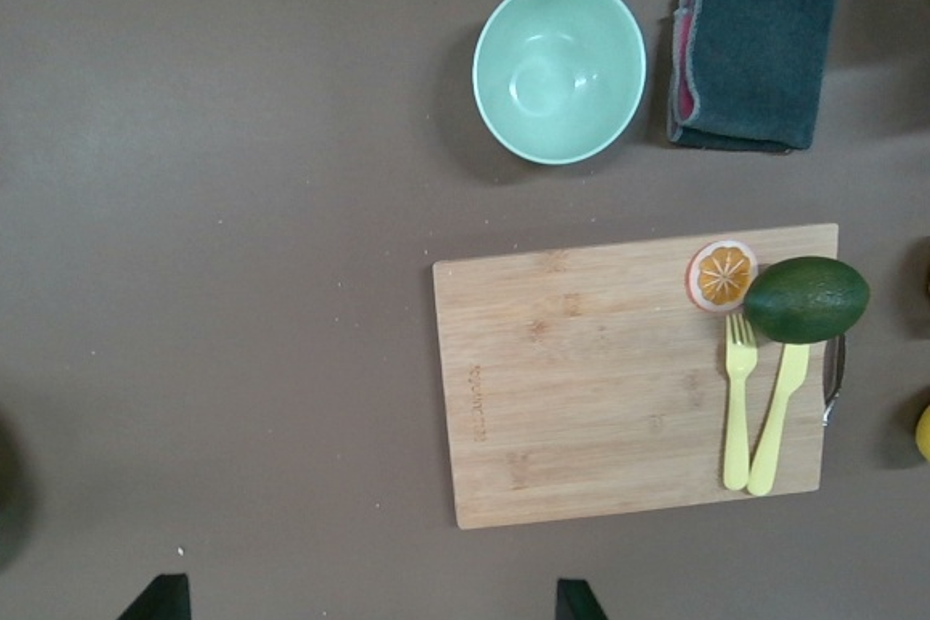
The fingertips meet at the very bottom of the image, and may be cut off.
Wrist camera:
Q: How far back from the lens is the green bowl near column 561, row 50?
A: ~45.4 cm.
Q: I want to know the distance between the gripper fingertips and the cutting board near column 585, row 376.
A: ~39.1 cm.
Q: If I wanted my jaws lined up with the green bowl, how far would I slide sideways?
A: Right by 11.8 cm.
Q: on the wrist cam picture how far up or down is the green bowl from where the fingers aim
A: Up by 25.7 cm.
